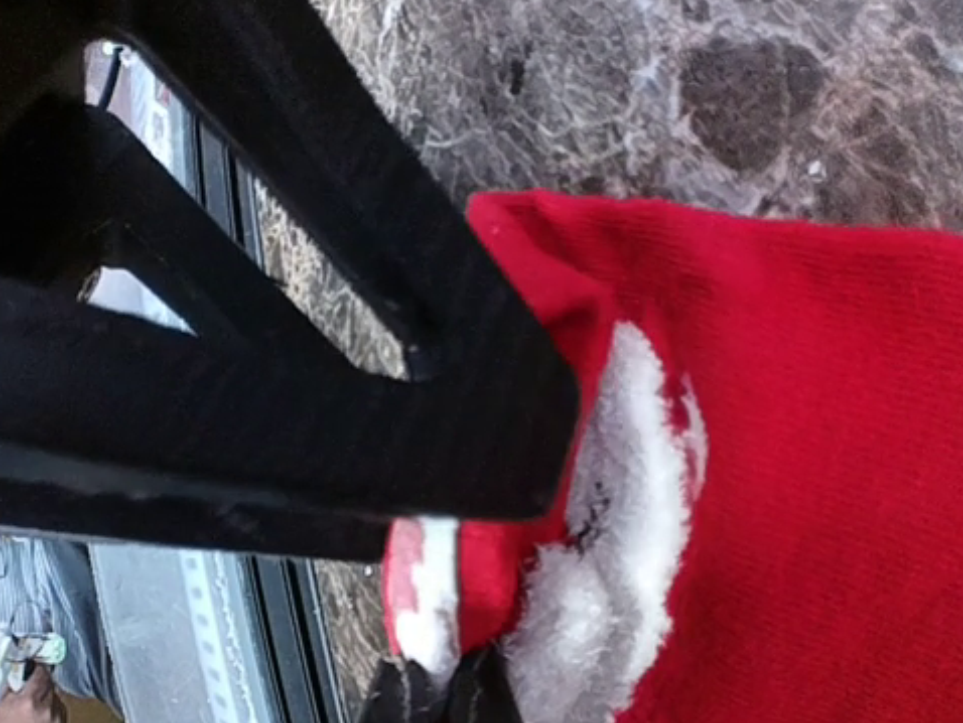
Lateral offset, tool tip to the red sock? (Unit: cm) -> Right: 3.5cm.
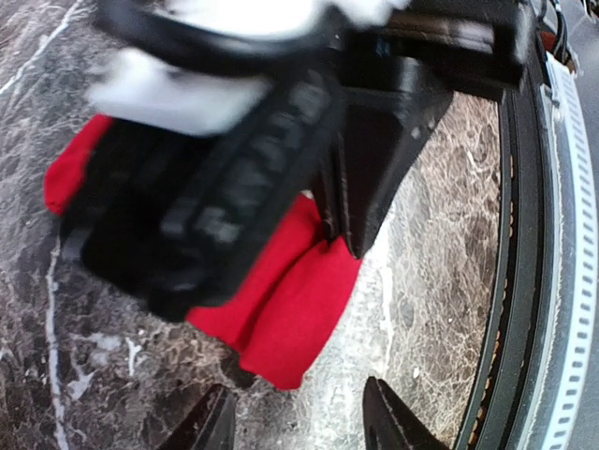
Lateral offset, tool tip to the bright red fabric sock at (279, 321)? (Unit: cm) -> Left: 0.7cm.
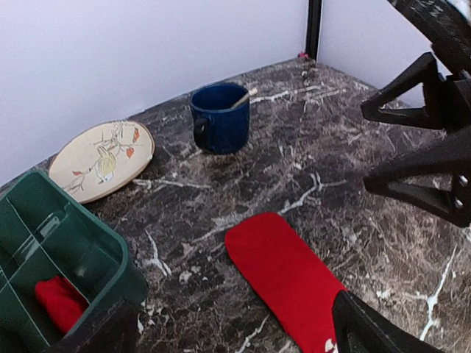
Lateral offset, tool tip to the red fabric at (291, 279)? (Unit: cm) -> Right: 6.3cm.
